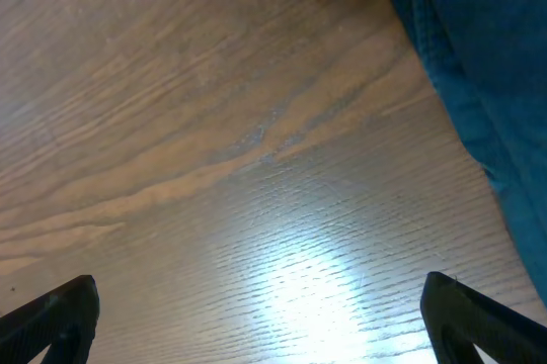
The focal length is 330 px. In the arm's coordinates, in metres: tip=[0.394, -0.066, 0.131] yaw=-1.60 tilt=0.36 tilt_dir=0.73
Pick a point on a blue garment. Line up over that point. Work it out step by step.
Blue garment: at (503, 111)
Spot straight below the gripper: (309, 198)
Offset right in the picture ~ 0.106 m
Offset up in the picture ~ 0.058 m
Picture right, in the arm's axes = (cos(yaw), sin(yaw)) = (cos(-1.60), sin(-1.60)) = (-0.029, -1.000)
Picture up, in the arm's axes = (-sin(yaw), cos(yaw)) = (1.000, -0.029)
Move = offset right * picture right + offset up * picture up = 0.106 * (-0.029, -1.000) + 0.058 * (1.000, -0.029) = (0.055, -0.108) m
New position = tip + move = (0.394, -0.066) + (0.055, -0.108) = (0.449, -0.174) m
Distance to move = sqrt(0.055**2 + (-0.108)**2) = 0.121 m
Lined up before the move (within 0.02 m)? 0.121 >= 0.02, so no
